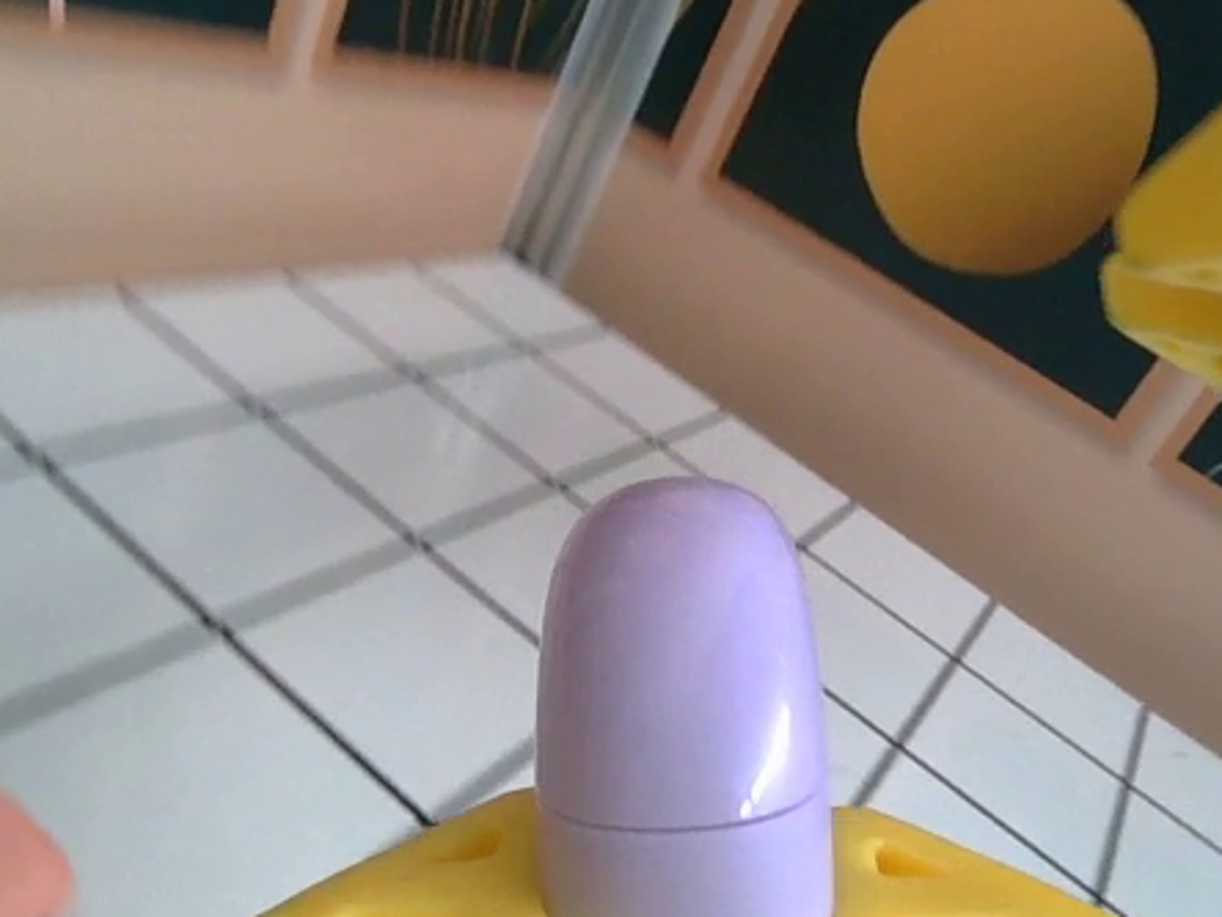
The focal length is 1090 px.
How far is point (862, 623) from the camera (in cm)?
55.1
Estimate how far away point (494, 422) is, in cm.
55.6
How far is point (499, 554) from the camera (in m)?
0.465
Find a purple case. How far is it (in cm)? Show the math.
Location: (683, 711)
Edges: (537, 807), (828, 788)
Size in the image = √((828 - 537)² + (807 - 788)²) = 292 px
True size ≈ 2.0 cm
Depth = focal length × true size / size in the image = 1090 × 2.0 / 292 = 7.5 cm
